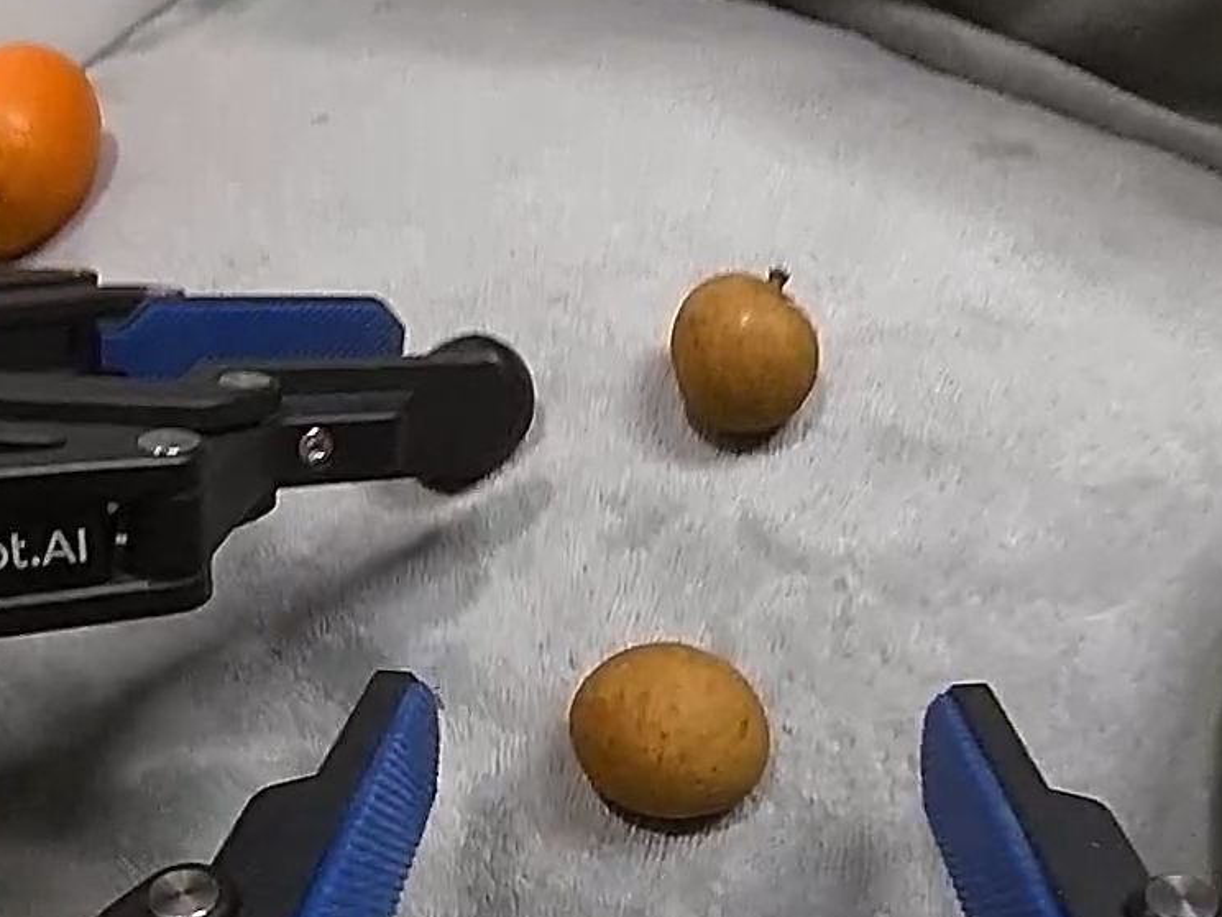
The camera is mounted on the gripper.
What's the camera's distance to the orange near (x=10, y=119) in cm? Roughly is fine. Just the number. 24
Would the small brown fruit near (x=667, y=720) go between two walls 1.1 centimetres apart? No
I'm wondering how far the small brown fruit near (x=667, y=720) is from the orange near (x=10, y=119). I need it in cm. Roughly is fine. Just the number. 26
